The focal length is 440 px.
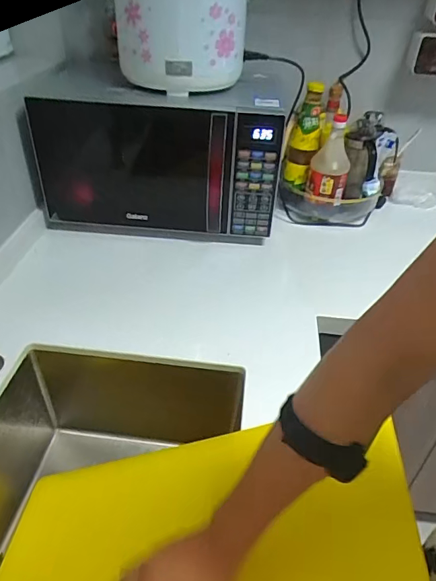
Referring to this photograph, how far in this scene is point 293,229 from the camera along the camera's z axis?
1039 mm

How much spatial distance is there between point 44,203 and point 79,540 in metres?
0.645

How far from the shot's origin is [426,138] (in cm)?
111.6

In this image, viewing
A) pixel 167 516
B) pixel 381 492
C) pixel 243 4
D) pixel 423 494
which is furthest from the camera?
pixel 423 494

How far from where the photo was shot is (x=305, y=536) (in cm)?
43.9

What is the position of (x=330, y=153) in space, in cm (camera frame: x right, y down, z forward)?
(24.6, -29.9, 95.4)

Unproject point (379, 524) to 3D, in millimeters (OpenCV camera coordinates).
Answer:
(157, 228, 425)

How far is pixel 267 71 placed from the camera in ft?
3.084

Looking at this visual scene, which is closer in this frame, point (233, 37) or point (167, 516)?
point (167, 516)

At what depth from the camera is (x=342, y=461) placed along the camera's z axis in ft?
1.164

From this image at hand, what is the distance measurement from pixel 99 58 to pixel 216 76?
453 millimetres

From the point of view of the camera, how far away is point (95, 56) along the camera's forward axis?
3.672 feet

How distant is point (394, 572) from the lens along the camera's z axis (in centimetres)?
40.8

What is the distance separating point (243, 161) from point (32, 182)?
0.434 metres

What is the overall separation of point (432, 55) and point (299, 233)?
496mm

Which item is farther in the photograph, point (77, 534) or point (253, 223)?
point (253, 223)

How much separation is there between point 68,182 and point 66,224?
0.321 ft

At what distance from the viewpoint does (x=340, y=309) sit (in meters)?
1.161

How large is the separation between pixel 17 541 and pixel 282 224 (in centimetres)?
80.1

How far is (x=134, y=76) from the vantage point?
0.837 m

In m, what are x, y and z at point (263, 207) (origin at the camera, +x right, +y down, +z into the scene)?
(0.093, -0.170, 0.893)

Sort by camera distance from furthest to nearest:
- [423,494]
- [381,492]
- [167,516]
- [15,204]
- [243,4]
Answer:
[423,494]
[15,204]
[243,4]
[167,516]
[381,492]
